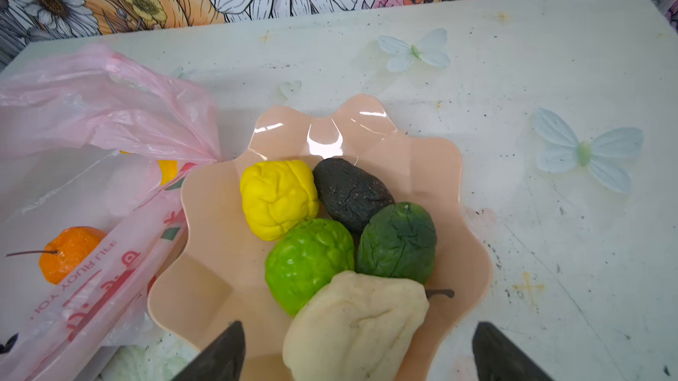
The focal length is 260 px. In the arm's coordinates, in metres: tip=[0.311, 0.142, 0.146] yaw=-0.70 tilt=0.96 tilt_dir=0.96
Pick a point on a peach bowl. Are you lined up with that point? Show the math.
Peach bowl: at (210, 290)
Where the gripper would land if lowered straight down: (369, 337)
Offset right in the picture ≈ -0.133 m
Offset up in the picture ≈ 0.032 m
Picture right, in the arm's axes = (cos(yaw), sin(yaw)) = (cos(-0.70), sin(-0.70)) = (0.765, -0.644)
Picture up, in the arm's axes = (-sin(yaw), cos(yaw)) = (0.644, 0.765)
Move = offset right · picture right + offset up · picture up = -0.133 · (0.765, -0.644) + 0.032 · (0.644, 0.765) = (-0.081, 0.110) m
Target = tip + move = (0.311, 0.142) + (-0.081, 0.110) = (0.230, 0.252) m
Distance to move = √((-0.081)² + 0.110²) = 0.137 m
Lined up (within 0.02 m)? 0.137 ≥ 0.02, so no
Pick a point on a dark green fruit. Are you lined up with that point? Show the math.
Dark green fruit: at (352, 193)
Where the gripper would land if lowered straight down: (369, 337)
Offset right in the picture ≈ -0.015 m
Offset up in the picture ≈ 0.100 m
Picture right, in the arm's axes = (cos(yaw), sin(yaw)) = (cos(-0.70), sin(-0.70)) = (0.765, -0.644)
Picture up, in the arm's axes = (-sin(yaw), cos(yaw)) = (0.644, 0.765)
Move = offset right · picture right + offset up · picture up = -0.015 · (0.765, -0.644) + 0.100 · (0.644, 0.765) = (0.053, 0.086) m
Target = tip + move = (0.311, 0.142) + (0.053, 0.086) = (0.364, 0.228) m
Distance to move = √(0.053² + 0.086²) = 0.101 m
Lined up (within 0.02 m)? 0.101 ≥ 0.02, so no
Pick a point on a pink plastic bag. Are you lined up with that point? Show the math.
Pink plastic bag: at (149, 114)
Where the gripper would land if lowered straight down: (369, 337)
Offset right in the picture ≈ -0.206 m
Offset up in the picture ≈ 0.177 m
Picture right, in the arm's axes = (cos(yaw), sin(yaw)) = (cos(-0.70), sin(-0.70)) = (0.765, -0.644)
Picture up, in the arm's axes = (-sin(yaw), cos(yaw)) = (0.644, 0.765)
Move = offset right · picture right + offset up · picture up = -0.206 · (0.765, -0.644) + 0.177 · (0.644, 0.765) = (-0.044, 0.268) m
Target = tip + move = (0.311, 0.142) + (-0.044, 0.268) = (0.267, 0.410) m
Distance to move = √((-0.044)² + 0.268²) = 0.272 m
Lined up (within 0.02 m)? 0.272 ≥ 0.02, so no
